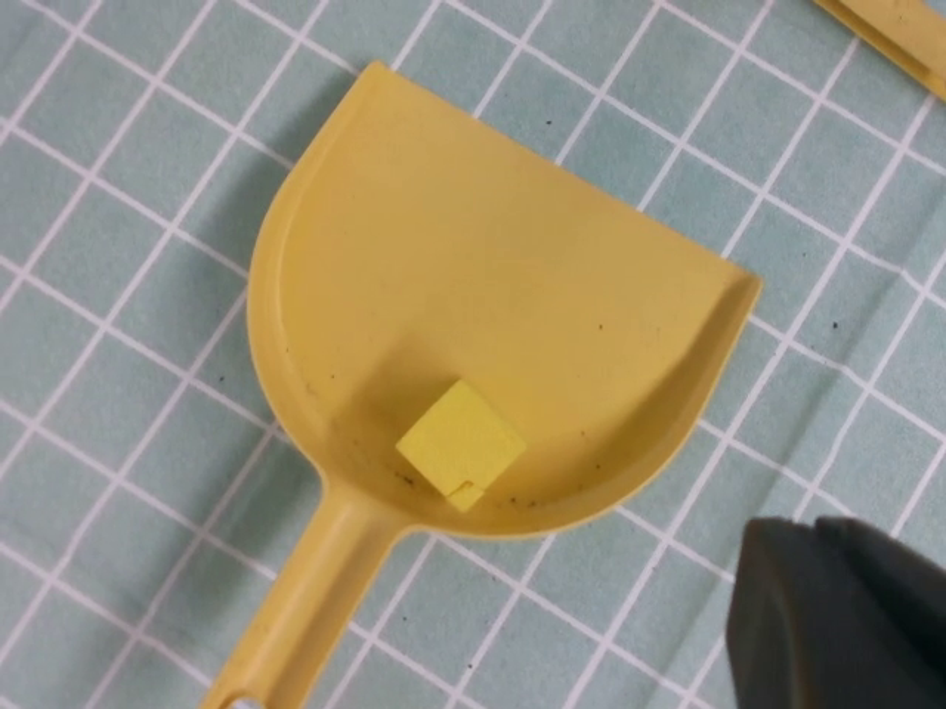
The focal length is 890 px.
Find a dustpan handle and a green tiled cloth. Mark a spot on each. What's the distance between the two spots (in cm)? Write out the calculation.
Dustpan handle: at (287, 643), depth ≈ 31.0 cm
Green tiled cloth: at (741, 118), depth ≈ 38.1 cm
Offset in the image plane ≈ 26.8 cm
Depth offset = 38.1 - 31.0 = 7.1 cm
Straight-line distance = √(offset in the image plane² + depth offset²) = √(26.8² + 7.1²) = 27.7 cm
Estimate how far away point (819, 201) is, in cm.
37.7
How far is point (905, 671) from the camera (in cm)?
7.7
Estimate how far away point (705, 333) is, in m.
0.37
